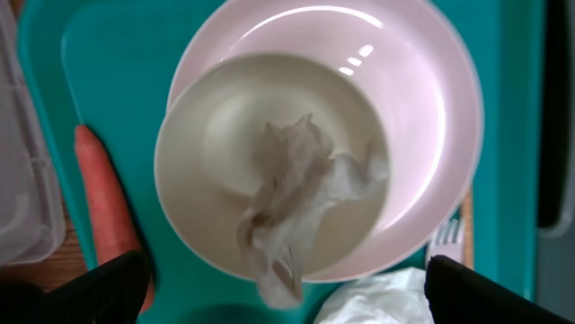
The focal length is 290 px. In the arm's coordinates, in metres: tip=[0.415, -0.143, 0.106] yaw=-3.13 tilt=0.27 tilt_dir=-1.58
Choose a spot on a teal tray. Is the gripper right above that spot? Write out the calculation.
Teal tray: pixel (101, 46)
Spot straight below the gripper: (286, 222)
Error right in the image: about -0.117 m
Error up in the image: about 0.087 m
Image right, in the arm's axes = (cos(yaw), sin(yaw)) = (cos(-3.13), sin(-3.13)) = (-1.000, -0.012)
Image up, in the arm's axes = (-sin(yaw), cos(yaw)) = (0.012, -1.000)
Move = error right * image right + error up * image up = -0.117 * (-1.000, -0.012) + 0.087 * (0.012, -1.000) = (0.118, -0.086) m
New position = tip + move = (0.415, -0.143) + (0.118, -0.086) = (0.533, -0.229) m
Distance to move = sqrt(0.118^2 + (-0.086)^2) = 0.146 m
Lined up (within 0.02 m)? 0.146 >= 0.02, so no
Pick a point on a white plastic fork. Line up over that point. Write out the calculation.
White plastic fork: pixel (446, 243)
Spot straight below the gripper: (286, 222)
Error right in the image: about 0.112 m
Error up in the image: about -0.040 m
Image right, in the arm's axes = (cos(yaw), sin(yaw)) = (cos(-3.13), sin(-3.13)) = (-1.000, -0.012)
Image up, in the arm's axes = (-sin(yaw), cos(yaw)) = (0.012, -1.000)
Move = error right * image right + error up * image up = 0.112 * (-1.000, -0.012) + (-0.040) * (0.012, -1.000) = (-0.112, 0.039) m
New position = tip + move = (0.415, -0.143) + (-0.112, 0.039) = (0.303, -0.104) m
Distance to move = sqrt((-0.112)^2 + 0.039^2) = 0.119 m
Lined up to begin with (within 0.02 m)? 0.119 >= 0.02, so no
